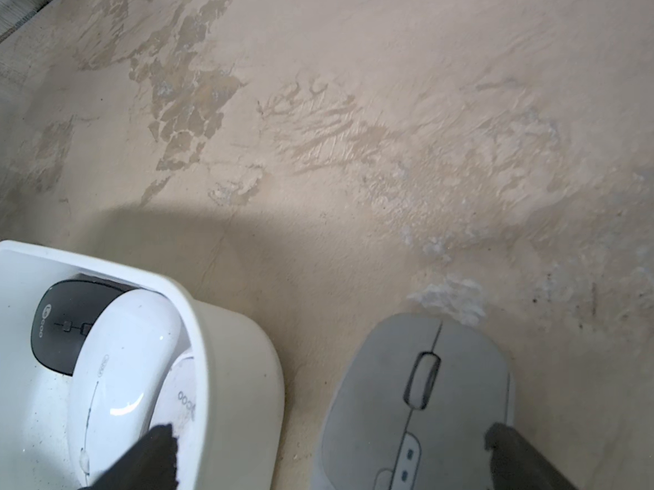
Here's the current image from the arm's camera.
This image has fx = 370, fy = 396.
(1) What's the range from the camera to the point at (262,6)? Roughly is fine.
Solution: roughly 28cm
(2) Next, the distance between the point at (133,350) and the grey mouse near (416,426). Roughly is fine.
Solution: roughly 16cm
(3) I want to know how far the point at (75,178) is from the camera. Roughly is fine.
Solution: roughly 36cm
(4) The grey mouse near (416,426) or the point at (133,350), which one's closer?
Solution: the grey mouse near (416,426)
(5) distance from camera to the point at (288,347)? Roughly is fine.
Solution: roughly 20cm
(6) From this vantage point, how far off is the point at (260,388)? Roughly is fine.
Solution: roughly 16cm
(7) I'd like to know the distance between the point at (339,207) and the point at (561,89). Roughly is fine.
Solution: roughly 11cm
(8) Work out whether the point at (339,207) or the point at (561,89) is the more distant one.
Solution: the point at (339,207)
